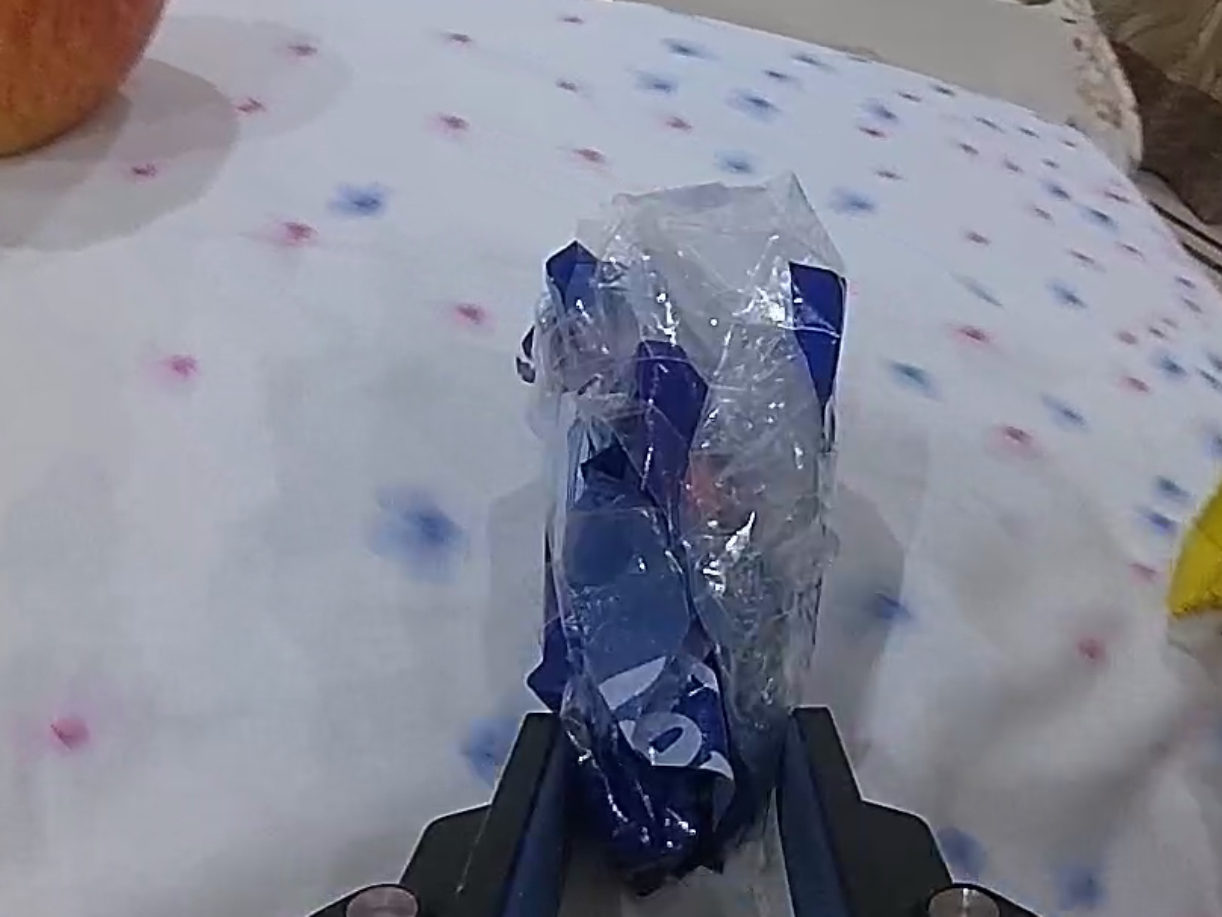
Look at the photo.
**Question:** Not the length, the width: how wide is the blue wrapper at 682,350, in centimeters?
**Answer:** 3.6

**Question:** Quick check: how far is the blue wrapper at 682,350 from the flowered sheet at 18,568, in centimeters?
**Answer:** 11.1

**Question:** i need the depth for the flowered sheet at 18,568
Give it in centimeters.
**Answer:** 12.4

